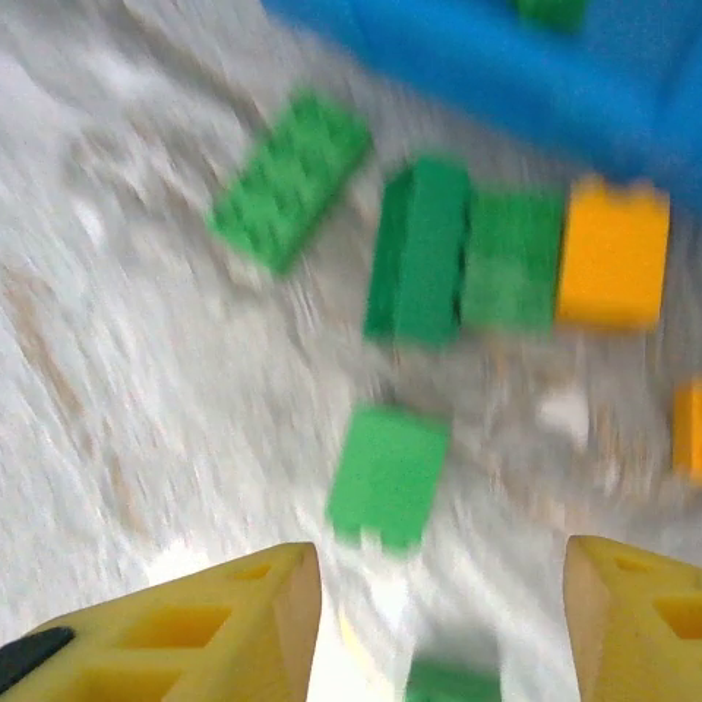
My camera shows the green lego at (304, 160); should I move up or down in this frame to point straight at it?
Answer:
Up.
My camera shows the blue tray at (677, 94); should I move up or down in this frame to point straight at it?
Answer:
Up.
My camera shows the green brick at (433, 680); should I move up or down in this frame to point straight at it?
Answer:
Down.
